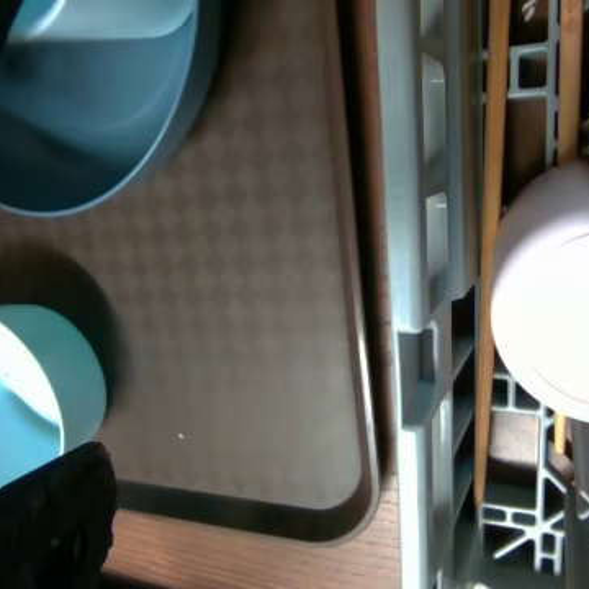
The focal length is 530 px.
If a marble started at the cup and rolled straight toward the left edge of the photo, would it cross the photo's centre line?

no

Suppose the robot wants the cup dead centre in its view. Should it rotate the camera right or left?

left

